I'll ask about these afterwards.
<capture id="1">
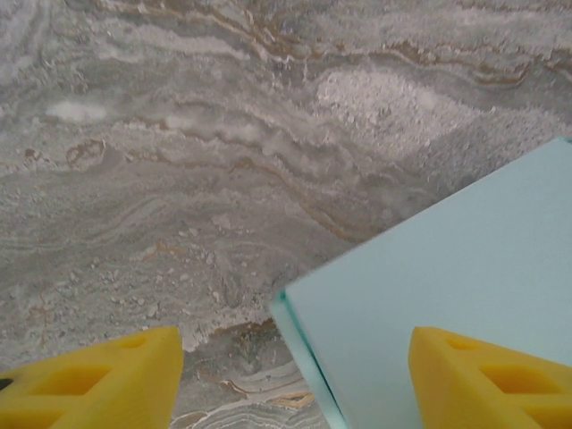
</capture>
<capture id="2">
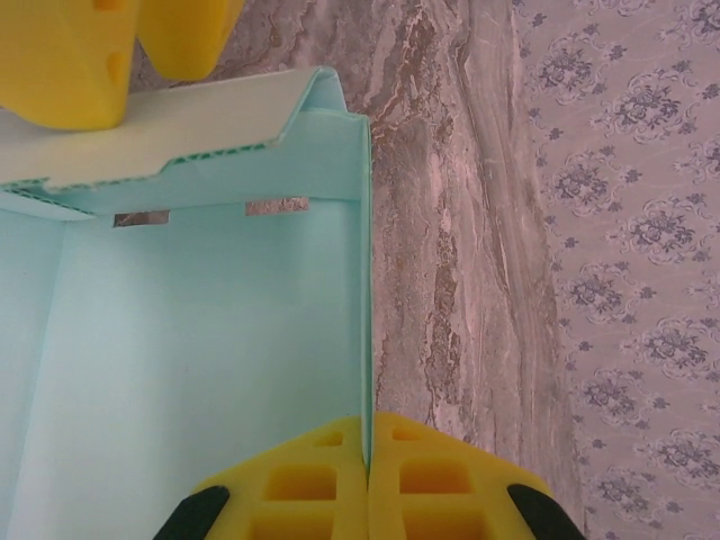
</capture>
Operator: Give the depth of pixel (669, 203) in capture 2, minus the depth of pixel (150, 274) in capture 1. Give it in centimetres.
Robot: 22.4 centimeters
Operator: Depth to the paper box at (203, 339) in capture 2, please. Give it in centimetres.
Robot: about 13.0 centimeters
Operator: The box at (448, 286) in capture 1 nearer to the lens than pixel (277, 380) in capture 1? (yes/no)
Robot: yes
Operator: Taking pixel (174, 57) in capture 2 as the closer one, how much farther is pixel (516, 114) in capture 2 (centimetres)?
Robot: about 30.2 centimeters
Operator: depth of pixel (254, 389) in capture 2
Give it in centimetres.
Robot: about 12.6 centimeters
